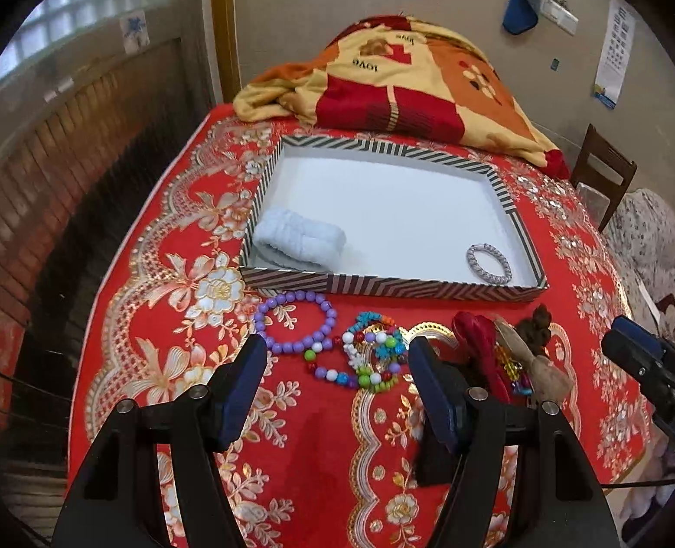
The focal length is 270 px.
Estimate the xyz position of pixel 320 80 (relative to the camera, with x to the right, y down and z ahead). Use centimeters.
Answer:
(-3.2, -36.0, 40.2)

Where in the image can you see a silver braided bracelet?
(488, 261)

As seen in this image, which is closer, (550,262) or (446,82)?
(550,262)

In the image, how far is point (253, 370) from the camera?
0.098 metres

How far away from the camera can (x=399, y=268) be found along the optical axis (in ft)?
0.890

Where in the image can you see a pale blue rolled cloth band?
(300,239)

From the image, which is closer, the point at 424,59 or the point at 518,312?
the point at 518,312

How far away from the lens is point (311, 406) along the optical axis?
0.643 ft

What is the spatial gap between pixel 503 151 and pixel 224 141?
54.3 centimetres

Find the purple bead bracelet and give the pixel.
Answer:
(292, 319)

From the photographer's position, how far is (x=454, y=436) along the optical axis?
63 mm

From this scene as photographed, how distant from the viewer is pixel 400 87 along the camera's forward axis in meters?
0.417

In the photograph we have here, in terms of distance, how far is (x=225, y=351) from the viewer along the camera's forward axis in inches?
8.37

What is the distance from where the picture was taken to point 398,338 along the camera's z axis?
0.216 m

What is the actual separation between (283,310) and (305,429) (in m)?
0.107

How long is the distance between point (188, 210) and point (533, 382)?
0.429 m

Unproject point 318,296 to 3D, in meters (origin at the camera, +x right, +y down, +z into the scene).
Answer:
(-0.017, 0.020, 0.241)

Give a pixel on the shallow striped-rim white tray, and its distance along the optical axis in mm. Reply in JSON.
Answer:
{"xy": [427, 290], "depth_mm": 238}

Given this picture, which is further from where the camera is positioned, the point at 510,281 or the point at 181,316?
the point at 510,281

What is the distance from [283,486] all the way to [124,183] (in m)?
0.519

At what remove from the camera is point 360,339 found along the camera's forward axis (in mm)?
215
